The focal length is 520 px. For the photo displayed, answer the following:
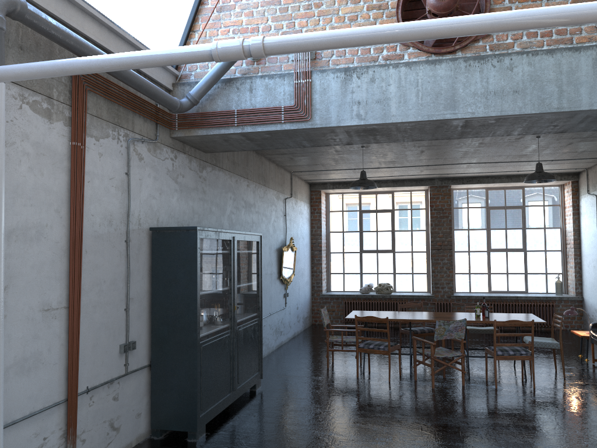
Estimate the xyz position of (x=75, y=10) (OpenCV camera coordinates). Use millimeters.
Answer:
(-1971, -1889, 4571)

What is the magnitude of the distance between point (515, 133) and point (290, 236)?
658cm

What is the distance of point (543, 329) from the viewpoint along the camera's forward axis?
508 inches

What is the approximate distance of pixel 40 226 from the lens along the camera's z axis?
4.13 m

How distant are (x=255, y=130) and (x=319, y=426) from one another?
3.50 meters

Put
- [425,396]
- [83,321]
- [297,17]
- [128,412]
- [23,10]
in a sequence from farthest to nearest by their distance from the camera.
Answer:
1. [425,396]
2. [297,17]
3. [128,412]
4. [83,321]
5. [23,10]

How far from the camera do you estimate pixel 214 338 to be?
6.06 metres

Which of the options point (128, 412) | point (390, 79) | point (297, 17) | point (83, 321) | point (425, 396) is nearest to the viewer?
point (83, 321)

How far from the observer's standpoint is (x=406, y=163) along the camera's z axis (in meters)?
11.3

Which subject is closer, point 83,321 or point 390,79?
point 83,321

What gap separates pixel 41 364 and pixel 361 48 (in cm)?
456

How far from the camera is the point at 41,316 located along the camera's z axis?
13.5 feet

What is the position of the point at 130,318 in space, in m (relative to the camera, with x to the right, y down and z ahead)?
(-1.75, 0.98, 5.38)

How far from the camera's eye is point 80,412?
456cm

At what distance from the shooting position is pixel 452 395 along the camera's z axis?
7169 mm

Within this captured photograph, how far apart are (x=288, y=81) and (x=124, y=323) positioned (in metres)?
3.23

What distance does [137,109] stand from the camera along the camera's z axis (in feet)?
18.1

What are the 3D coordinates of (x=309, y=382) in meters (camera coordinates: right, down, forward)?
(0.17, 2.43, 7.91)

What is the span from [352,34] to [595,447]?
4.97 m

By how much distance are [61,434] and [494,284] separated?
12.1m

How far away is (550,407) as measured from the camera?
21.6 feet

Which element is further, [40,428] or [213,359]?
[213,359]

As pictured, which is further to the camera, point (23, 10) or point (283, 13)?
point (283, 13)
